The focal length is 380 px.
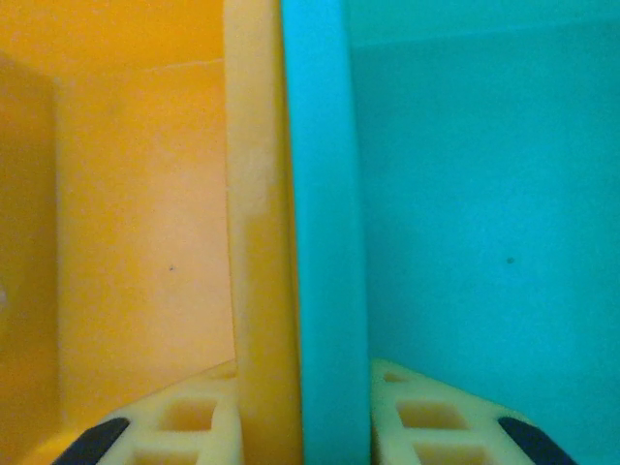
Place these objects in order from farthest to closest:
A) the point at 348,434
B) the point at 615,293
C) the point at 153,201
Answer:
the point at 153,201 > the point at 615,293 > the point at 348,434

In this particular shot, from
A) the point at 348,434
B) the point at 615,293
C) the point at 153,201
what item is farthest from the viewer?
the point at 153,201

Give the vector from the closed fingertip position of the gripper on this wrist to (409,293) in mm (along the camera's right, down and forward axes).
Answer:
(34, -15, 36)

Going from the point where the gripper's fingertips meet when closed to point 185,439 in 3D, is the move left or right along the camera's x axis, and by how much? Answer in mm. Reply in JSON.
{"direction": "left", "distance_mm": 20}

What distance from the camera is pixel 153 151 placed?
147 millimetres

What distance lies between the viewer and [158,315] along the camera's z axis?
14.5 centimetres

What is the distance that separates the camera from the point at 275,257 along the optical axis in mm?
61

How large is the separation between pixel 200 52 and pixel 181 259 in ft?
0.254

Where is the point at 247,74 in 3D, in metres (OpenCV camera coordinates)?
(-0.009, -0.026, 0.062)

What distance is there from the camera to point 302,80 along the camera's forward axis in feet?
0.196

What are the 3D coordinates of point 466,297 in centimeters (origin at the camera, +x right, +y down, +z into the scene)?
(5.4, 2.1, 12.7)

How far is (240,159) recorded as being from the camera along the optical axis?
0.204 ft

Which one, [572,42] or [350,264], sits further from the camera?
[572,42]

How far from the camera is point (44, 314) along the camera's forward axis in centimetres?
14.6

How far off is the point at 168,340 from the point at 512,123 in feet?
0.476

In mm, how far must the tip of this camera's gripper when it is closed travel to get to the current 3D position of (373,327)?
43

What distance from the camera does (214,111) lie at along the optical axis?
0.144 m

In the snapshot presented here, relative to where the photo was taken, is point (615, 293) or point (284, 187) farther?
point (615, 293)

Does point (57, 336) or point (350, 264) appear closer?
point (350, 264)

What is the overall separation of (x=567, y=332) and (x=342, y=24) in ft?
0.394

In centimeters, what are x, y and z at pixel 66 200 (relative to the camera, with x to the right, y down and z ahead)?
(-9.6, -1.4, 15.2)

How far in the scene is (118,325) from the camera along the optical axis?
147mm

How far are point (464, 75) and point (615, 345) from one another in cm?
10.0

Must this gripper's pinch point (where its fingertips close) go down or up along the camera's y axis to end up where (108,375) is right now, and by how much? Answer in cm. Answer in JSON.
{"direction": "down", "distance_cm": 2.0}

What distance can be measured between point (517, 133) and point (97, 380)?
7.01 inches

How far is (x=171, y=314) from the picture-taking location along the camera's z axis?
0.144 m
